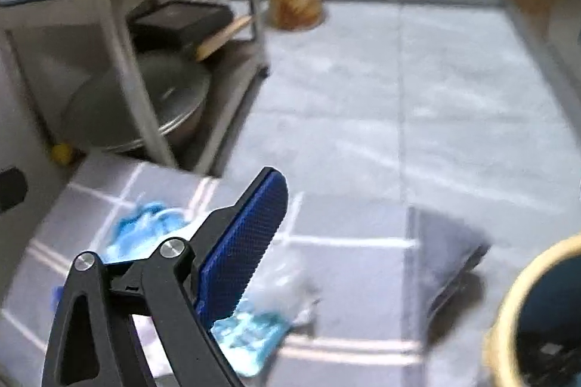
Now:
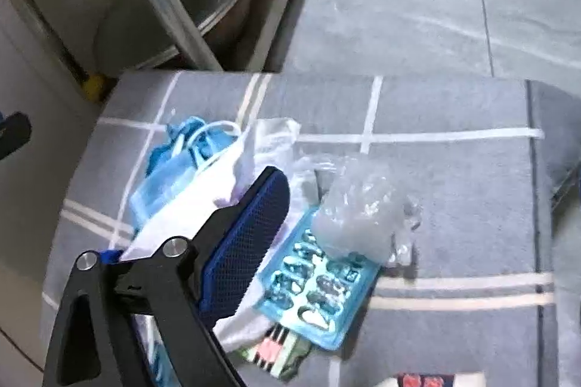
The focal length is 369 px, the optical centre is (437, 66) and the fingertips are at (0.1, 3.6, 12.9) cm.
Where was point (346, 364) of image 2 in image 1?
out of view
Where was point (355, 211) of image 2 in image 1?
[272, 280]
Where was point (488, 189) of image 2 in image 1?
[371, 281]
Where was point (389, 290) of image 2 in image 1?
[294, 343]
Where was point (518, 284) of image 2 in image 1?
[390, 348]
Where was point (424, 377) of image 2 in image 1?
out of view
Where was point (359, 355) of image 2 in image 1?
[271, 386]
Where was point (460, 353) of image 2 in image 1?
out of view
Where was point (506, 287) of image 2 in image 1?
[381, 349]
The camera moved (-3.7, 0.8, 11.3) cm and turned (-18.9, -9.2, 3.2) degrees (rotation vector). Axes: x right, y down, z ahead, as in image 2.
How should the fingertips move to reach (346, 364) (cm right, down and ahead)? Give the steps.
In image 1: out of view, so can't triangulate
Depth ≈ 17.9 cm
Right of the camera ≈ -6.1 cm
Down from the camera ≈ 19.9 cm
From the fingertips = (right, down, depth) - fingertips = (-6.1, 19.9, 17.9) - (0.1, 3.6, 12.9) = (-6.2, 16.3, 5.0) cm
Between the fingers? no
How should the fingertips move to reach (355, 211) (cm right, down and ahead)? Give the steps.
In image 1: (272, 280)
Lens distortion: too large to triangulate
Depth ≈ 20.2 cm
Right of the camera ≈ -4.9 cm
Down from the camera ≈ 8.6 cm
From the fingertips = (right, down, depth) - fingertips = (-4.9, 8.6, 20.2) - (0.1, 3.6, 12.9) = (-5.0, 5.0, 7.3) cm
Between the fingers? no
